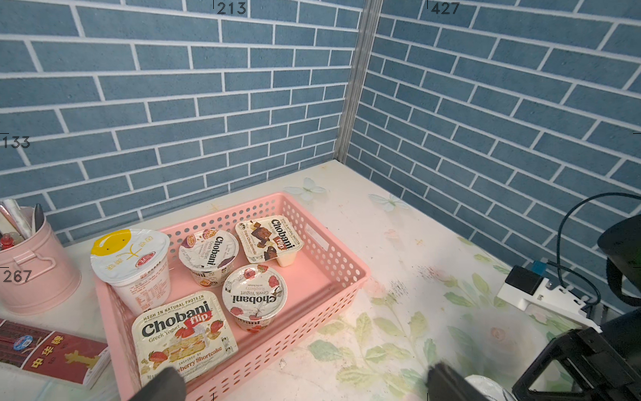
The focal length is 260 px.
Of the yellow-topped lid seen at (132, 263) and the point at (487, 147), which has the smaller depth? yellow-topped lid seen at (132, 263)
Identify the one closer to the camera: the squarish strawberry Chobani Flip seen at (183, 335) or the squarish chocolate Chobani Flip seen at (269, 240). squarish strawberry Chobani Flip
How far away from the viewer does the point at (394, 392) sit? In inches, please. 13.6
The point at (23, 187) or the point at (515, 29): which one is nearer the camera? point at (23, 187)
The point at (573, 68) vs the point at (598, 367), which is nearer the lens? point at (598, 367)
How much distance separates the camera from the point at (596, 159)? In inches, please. 20.5
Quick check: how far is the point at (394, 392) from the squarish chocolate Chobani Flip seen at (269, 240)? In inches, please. 11.5
